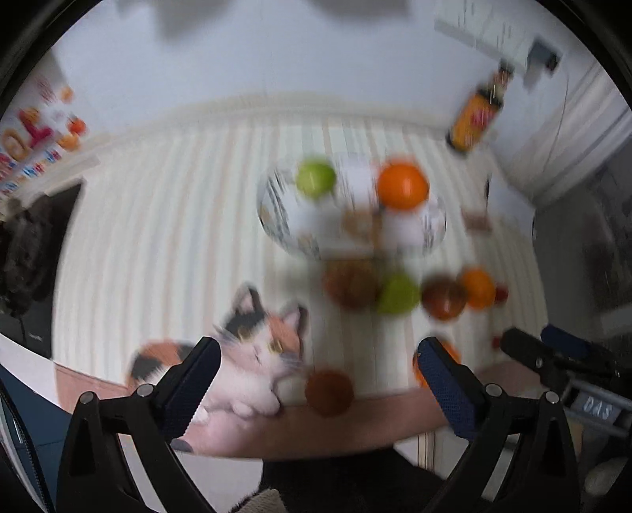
the point at [300, 325] z distance from camera (centimeters) ... 29
the point at [197, 296] observed depth (centimeters) ... 29
the point at [198, 337] distance from lens (centimeters) ... 27
the point at [451, 212] camera depth (centimeters) ... 36
range to the point at [465, 258] (centimeters) ... 34
